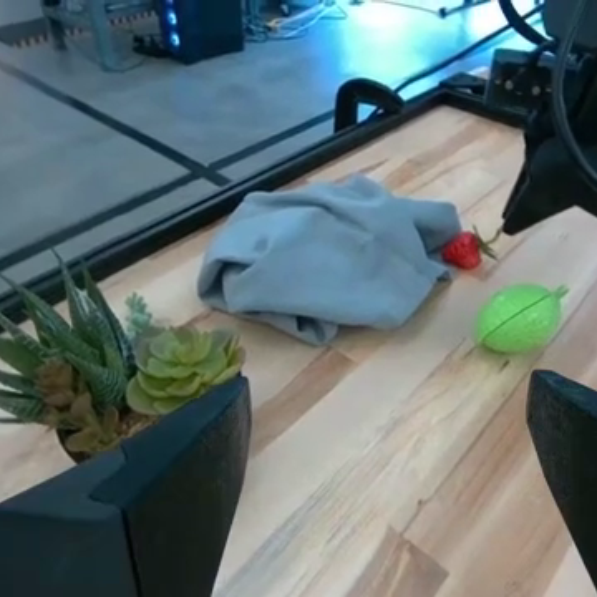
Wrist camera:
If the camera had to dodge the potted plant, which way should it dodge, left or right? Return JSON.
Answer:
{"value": "right"}
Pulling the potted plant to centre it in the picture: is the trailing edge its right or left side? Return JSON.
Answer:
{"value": "left"}
